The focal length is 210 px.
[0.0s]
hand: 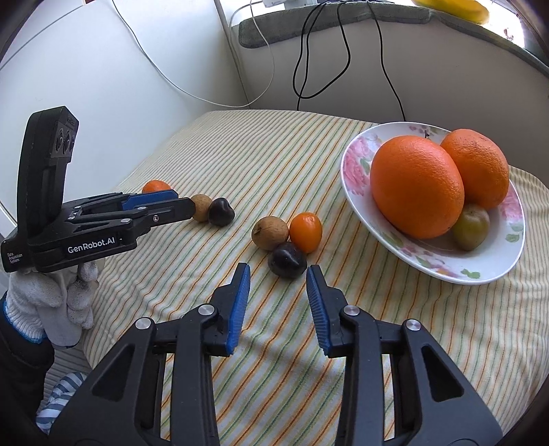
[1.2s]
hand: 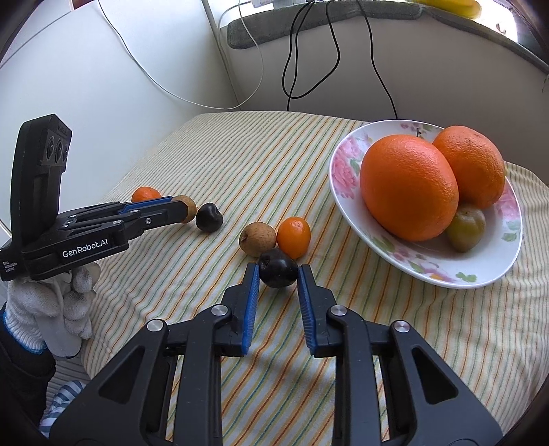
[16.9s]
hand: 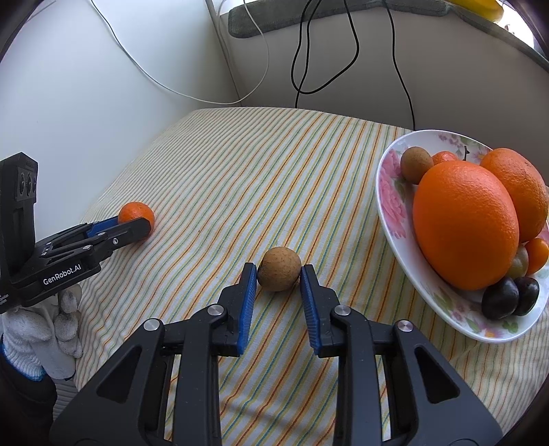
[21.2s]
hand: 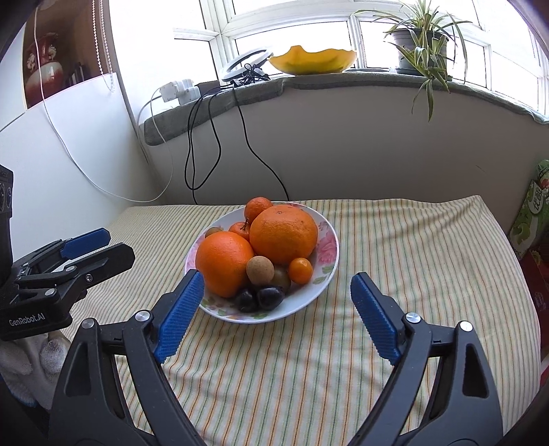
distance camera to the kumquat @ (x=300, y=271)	192 millimeters
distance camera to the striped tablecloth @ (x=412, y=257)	210 millimeters
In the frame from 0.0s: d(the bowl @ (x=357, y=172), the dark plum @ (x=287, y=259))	89 millimeters
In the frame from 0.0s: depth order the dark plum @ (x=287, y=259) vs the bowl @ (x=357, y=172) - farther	The bowl
